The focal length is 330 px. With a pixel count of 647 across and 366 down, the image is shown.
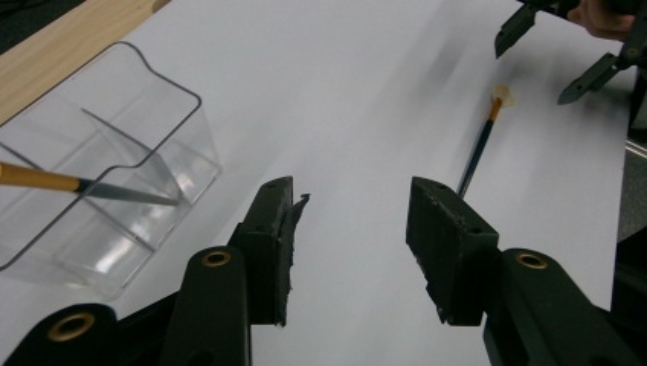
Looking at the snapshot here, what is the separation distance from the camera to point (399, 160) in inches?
11.96

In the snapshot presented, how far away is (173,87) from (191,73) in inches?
5.20

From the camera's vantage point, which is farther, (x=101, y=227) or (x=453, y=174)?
(x=453, y=174)

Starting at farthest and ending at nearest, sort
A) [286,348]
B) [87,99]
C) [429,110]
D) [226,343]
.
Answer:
[429,110] > [286,348] > [87,99] > [226,343]

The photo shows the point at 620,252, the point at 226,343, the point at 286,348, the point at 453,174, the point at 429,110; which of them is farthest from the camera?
the point at 620,252

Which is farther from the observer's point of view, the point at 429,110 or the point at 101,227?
the point at 429,110

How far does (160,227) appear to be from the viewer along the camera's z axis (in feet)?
0.78

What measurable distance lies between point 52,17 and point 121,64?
5.022ft

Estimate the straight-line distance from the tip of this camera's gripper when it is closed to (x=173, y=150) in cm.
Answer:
13.4

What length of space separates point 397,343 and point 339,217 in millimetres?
102

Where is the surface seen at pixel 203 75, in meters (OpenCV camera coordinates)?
(-0.118, -0.106, 0.324)

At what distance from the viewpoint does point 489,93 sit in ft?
1.17

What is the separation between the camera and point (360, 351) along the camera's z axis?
0.23 m

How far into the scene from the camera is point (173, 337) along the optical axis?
0.164 ft

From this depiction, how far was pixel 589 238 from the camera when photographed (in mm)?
290

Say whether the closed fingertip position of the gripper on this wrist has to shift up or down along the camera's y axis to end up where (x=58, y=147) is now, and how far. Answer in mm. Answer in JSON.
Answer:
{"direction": "up", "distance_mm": 29}

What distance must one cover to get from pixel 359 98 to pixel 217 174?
0.16 m

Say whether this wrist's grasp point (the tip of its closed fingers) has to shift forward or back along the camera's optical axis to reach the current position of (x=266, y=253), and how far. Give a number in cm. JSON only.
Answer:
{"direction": "back", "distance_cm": 3.9}

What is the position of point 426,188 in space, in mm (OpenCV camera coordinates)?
(29, 1, 92)

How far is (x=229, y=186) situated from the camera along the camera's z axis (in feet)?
0.90

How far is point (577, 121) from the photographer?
35.4 cm

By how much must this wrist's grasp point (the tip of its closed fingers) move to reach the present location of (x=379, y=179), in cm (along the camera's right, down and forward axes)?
(3.9, -1.1, 17.9)

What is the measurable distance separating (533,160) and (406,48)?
0.592 feet

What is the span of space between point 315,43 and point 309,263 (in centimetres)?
24.0

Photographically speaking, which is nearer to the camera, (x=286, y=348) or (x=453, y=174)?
(x=286, y=348)

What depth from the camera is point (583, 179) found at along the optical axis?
0.32 m

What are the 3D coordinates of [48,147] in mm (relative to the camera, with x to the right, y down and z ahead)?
(-160, -21, 190)
